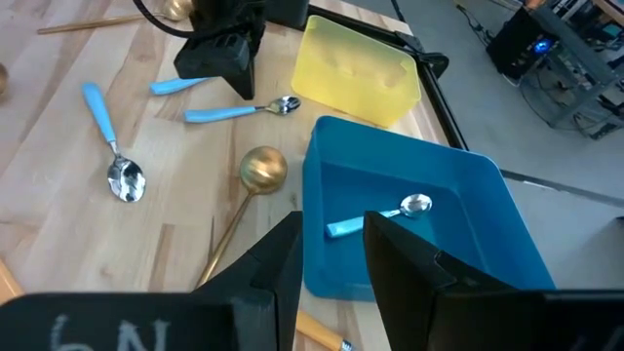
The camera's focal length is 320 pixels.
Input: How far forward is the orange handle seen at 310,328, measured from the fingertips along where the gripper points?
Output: 109 mm.
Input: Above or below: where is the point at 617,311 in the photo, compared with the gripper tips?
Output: Below.
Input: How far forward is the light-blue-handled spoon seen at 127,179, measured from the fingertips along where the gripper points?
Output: 176 mm.
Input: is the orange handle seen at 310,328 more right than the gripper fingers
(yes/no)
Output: No.
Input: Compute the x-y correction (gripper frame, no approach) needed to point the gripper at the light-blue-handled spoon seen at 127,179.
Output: 182 mm left / 55 mm down.
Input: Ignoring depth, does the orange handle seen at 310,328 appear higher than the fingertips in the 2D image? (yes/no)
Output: No.
